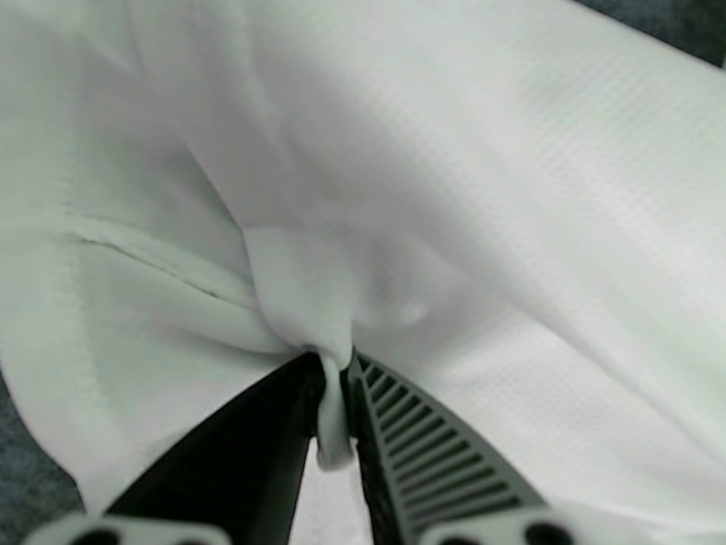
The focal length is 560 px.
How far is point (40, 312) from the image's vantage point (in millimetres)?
130

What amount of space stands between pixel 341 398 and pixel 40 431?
72 millimetres

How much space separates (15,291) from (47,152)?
32mm

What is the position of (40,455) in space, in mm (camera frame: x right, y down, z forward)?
(-75, 42, 129)

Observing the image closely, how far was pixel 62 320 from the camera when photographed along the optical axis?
133 mm

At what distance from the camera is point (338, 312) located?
0.136 metres

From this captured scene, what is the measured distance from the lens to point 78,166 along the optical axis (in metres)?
0.126

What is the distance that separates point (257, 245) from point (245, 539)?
6.8cm

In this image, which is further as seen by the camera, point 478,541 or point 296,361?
point 296,361

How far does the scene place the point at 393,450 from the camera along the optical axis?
0.349 feet

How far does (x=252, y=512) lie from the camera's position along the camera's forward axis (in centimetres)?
9.4

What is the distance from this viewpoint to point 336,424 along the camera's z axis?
0.139m

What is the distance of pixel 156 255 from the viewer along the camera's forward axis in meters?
0.132

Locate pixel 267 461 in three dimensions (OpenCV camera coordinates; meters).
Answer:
(-0.018, 0.036, 0.107)

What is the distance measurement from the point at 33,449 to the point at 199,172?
0.074 m

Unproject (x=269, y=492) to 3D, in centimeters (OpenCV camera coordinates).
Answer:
(-1.7, 3.9, 10.0)

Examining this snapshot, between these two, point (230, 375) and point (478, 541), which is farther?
point (230, 375)

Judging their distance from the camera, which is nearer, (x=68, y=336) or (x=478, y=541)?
(x=478, y=541)

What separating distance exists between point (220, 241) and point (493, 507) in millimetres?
82

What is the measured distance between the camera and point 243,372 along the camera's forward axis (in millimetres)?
143
